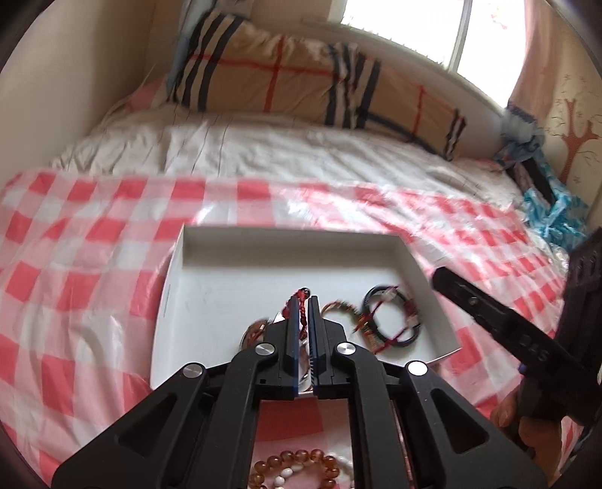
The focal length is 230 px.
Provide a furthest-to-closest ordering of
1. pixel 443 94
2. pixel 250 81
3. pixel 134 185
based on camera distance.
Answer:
pixel 443 94 → pixel 250 81 → pixel 134 185

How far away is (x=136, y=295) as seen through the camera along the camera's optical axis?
0.180 metres

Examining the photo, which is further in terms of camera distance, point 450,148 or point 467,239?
point 450,148

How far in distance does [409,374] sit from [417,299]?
0.235m

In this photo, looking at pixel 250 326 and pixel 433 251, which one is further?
pixel 433 251

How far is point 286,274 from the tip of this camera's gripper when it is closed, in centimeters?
13.3

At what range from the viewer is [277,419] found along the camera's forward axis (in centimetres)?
14.9

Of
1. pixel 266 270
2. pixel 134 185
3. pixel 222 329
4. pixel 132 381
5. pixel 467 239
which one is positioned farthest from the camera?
pixel 467 239

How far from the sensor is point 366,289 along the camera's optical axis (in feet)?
0.884

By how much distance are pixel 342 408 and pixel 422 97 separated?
1.023 m

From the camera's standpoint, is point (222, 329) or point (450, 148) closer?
point (222, 329)

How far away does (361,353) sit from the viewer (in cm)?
7.3

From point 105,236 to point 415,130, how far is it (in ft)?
3.203

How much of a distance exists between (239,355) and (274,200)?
32.1 centimetres

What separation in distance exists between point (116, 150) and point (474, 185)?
109.2cm

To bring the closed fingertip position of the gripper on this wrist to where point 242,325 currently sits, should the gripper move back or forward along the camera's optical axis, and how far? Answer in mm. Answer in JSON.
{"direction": "forward", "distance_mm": 77}

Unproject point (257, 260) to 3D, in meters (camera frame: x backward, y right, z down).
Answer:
(-0.268, -0.049, 0.018)

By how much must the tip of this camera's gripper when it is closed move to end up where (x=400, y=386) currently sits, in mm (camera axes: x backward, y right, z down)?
(67, 35, 14)

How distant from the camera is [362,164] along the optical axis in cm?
57.9

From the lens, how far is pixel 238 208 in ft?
1.136

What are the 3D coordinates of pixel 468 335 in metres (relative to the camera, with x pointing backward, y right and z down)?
(-0.229, 0.225, 0.120)

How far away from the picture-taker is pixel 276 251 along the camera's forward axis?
0.920ft

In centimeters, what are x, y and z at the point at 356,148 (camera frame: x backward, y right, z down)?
(-62.1, 16.7, -28.0)

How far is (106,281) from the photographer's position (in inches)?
7.10

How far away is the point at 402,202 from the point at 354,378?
0.454m

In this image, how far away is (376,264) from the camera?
0.996 feet

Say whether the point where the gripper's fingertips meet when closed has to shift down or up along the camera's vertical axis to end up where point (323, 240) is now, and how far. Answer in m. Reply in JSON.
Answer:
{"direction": "up", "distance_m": 0.040}
